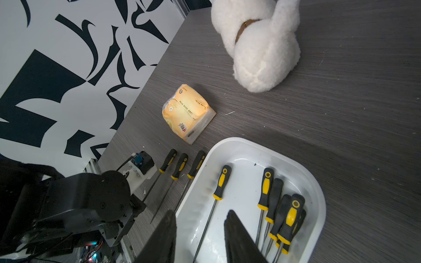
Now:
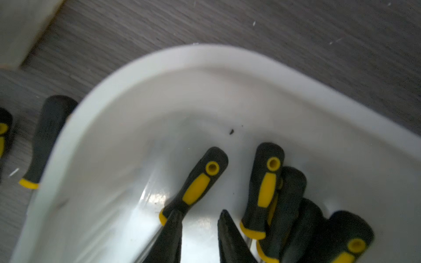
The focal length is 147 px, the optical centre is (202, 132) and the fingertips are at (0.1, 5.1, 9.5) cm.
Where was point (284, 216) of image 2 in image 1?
[273, 197]
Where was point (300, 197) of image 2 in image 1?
[280, 190]
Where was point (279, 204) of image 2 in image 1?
[271, 192]
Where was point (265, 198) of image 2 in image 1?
[265, 189]
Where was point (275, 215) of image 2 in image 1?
[270, 197]
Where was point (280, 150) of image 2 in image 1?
[271, 169]
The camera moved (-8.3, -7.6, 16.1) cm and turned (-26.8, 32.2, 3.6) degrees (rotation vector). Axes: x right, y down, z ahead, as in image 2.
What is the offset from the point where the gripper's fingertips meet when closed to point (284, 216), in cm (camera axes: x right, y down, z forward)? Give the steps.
In image 1: (273, 197)
Lens distortion: small
Corrected for the turn = (273, 197) rotated by (26.8, -32.2, -3.6) degrees = (184, 119)
Parallax in x = 184 - 284 = -100 px
Pixels from centre = 184 - 202 = -18 px
Depth = (focal length × move right - pixels from centre × move ahead) / parallax = (147 × (-8.3) - (-18) × 16.1) / (-100) = (-1220.1 - (-289.8)) / (-100) = -930.3 / (-100) = 9.3 cm
Right of the camera ≈ 5.2 cm
Down from the camera ≈ 4.9 cm
From the fingertips = (right, down, depth) - fingertips = (5.2, 4.9, 9.3) - (0.1, 5.1, 9.5) = (5.1, -0.2, -0.2) cm
Would the fingertips close on that exact spot? no
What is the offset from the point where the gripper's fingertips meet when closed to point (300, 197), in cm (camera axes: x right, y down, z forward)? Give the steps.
In image 1: (280, 190)
Lens distortion: small
Corrected for the turn = (280, 190) rotated by (26.8, -32.2, -3.6) degrees = (189, 113)
Parallax in x = 189 - 300 = -111 px
Pixels from centre = 189 - 202 = -13 px
Depth = (focal length × move right - pixels from centre × move ahead) / parallax = (147 × (-8.3) - (-13) × 16.1) / (-111) = (-1220.1 - (-209.3)) / (-111) = -1010.8 / (-111) = 9.1 cm
Right of the camera ≈ 6.1 cm
Down from the camera ≈ 3.8 cm
From the fingertips = (right, down, depth) - fingertips = (6.1, 3.8, 9.1) - (0.1, 5.1, 9.5) = (6.0, -1.3, -0.4) cm
Would the fingertips close on that exact spot? no
